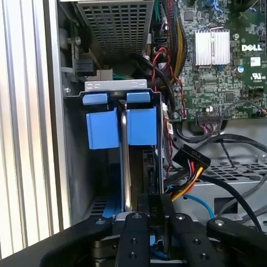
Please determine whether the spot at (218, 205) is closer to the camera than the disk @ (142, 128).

Nope

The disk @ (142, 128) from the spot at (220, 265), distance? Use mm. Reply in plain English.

The real-world distance between the disk @ (142, 128) and the spot at (220, 265) is approximately 105 mm.

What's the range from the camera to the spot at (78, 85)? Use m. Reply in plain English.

From where the picture was taken, the spot at (78, 85) is about 0.183 m away.

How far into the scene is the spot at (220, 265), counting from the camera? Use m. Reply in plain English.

The spot at (220, 265) sits 0.073 m from the camera.

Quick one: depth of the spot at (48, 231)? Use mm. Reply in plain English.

Looking through the camera, the spot at (48, 231) is about 330 mm away.

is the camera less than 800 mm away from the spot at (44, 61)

Yep

